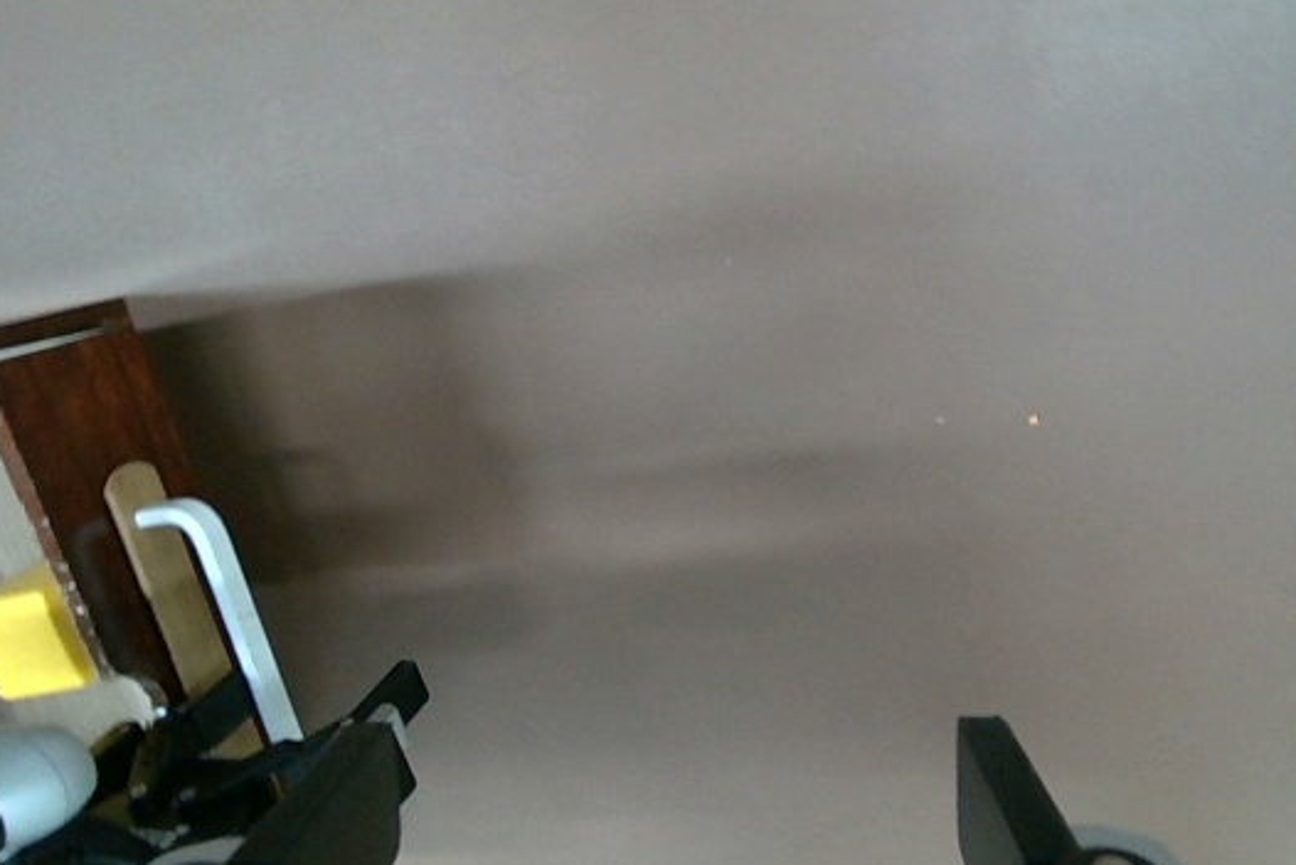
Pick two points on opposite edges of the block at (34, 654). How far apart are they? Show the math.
True size ≈ 5.3 cm
Edges: (2, 588), (54, 694)
Apparent size = √((54 - 2)² + (694 - 588)²) = 118 px
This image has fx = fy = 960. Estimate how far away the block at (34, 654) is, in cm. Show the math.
Distance from the camera = focal length · true size / apparent size = 960 · 5.3 / 118 = 43.1 cm
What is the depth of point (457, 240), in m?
0.507
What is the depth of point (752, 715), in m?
0.555
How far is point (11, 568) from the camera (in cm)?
47.4
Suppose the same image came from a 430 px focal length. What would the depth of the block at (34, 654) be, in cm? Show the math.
Distance from the camera = focal length · true size / apparent size = 430 · 5.3 / 118 = 19.3 cm
